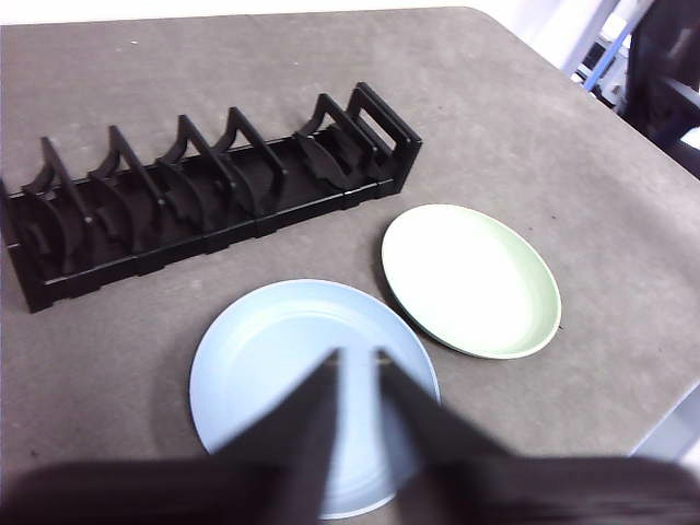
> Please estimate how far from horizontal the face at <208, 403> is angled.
Around 40°
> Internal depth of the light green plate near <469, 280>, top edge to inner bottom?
Around 1.9 cm
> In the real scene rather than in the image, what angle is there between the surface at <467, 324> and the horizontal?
Around 1°
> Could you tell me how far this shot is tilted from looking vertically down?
Around 42°
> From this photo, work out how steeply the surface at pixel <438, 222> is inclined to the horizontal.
Around 39°
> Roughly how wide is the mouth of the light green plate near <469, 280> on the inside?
Around 17.9 cm
